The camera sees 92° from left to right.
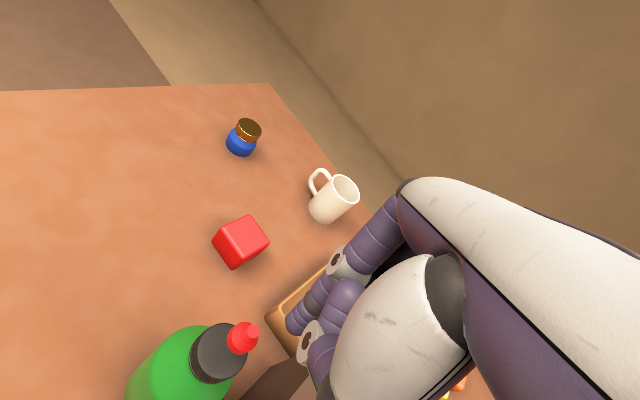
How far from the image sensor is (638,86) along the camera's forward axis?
164.0 cm

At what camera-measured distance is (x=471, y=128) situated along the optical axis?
2156 millimetres

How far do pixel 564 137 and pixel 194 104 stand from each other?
2.153m

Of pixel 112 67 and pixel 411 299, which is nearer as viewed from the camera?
pixel 411 299

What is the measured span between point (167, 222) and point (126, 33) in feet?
5.712

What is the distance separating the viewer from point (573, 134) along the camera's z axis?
1852mm

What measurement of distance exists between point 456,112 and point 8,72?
7.804 ft

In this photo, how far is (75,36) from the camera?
1471 mm

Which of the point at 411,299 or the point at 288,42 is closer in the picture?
the point at 411,299

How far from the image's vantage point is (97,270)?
37.5 cm

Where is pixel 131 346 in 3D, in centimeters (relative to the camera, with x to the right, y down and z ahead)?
(-21.5, 16.7, 35.4)

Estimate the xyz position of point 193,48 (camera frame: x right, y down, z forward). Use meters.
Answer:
(-0.802, -0.960, 1.964)

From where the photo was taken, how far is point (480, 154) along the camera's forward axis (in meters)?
2.174

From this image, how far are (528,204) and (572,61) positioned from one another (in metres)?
0.886

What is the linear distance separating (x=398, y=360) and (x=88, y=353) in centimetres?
38.7

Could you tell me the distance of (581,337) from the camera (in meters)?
0.047

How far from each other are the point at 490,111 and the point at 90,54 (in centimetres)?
229.9

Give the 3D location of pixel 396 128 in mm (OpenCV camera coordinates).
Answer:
(608, -568, 2462)

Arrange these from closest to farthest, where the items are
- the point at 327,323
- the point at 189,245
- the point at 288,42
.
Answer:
the point at 327,323, the point at 189,245, the point at 288,42

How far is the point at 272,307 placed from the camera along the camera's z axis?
479 mm

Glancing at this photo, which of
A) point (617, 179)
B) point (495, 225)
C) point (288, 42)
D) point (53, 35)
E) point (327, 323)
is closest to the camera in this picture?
point (495, 225)

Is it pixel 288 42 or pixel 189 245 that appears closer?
pixel 189 245

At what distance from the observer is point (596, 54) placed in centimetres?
169.2
